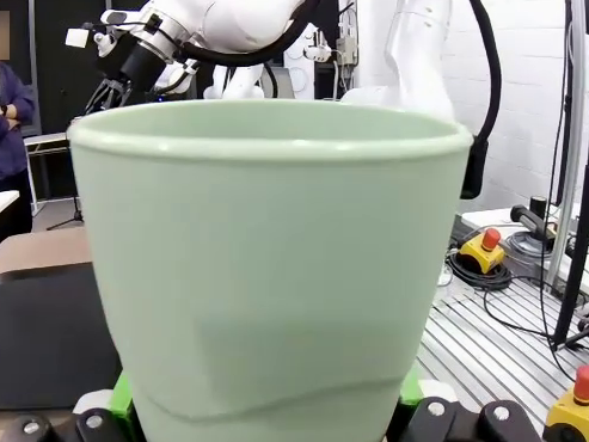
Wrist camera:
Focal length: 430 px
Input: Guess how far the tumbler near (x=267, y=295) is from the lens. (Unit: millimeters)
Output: 62 millimeters
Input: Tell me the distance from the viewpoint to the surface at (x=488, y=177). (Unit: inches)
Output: 122.4 inches
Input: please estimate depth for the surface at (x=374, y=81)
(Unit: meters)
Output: 4.441 meters
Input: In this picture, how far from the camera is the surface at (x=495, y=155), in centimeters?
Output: 299.7 centimeters
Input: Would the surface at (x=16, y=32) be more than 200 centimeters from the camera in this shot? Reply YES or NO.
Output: YES
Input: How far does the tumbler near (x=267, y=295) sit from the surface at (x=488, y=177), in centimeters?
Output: 341.4 centimeters
